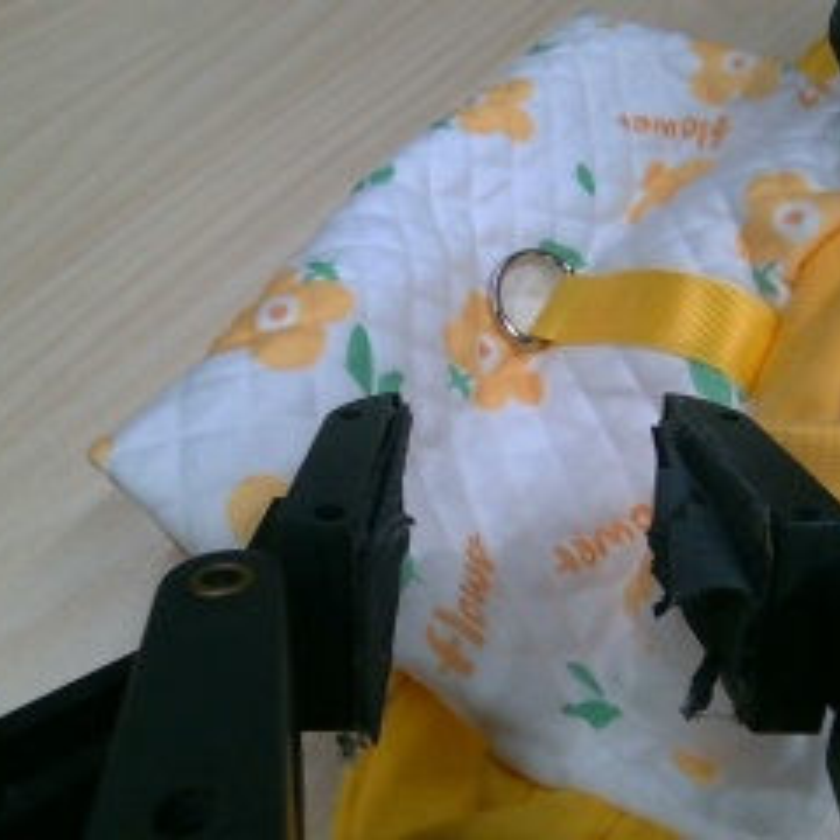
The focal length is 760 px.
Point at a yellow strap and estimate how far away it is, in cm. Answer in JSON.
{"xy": [656, 316], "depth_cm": 15.4}
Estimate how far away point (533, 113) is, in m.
0.19
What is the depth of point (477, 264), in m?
0.17
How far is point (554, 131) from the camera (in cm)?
18.8
